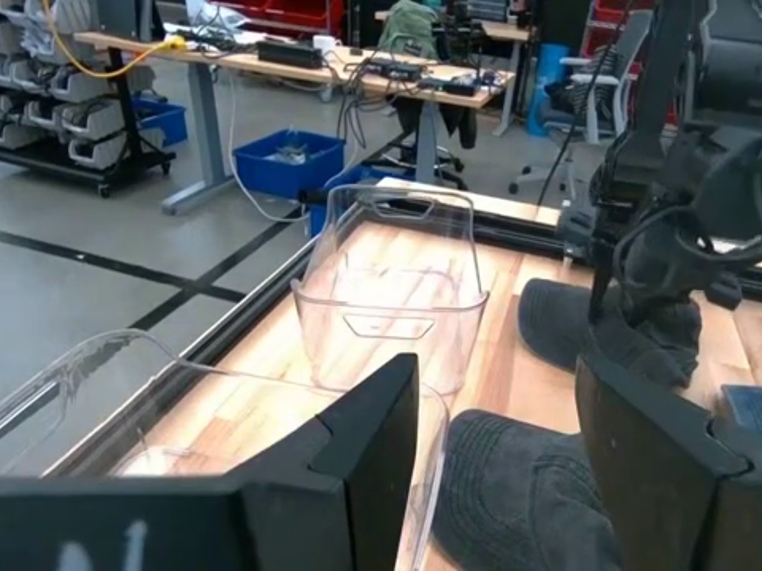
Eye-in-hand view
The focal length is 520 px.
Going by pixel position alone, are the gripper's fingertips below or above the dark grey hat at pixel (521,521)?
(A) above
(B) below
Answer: A
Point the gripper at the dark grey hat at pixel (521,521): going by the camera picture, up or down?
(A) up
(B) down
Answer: B
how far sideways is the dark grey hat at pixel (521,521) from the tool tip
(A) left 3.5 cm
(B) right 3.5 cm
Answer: B
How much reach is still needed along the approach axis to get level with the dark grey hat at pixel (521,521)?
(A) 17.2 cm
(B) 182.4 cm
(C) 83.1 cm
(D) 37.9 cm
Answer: A
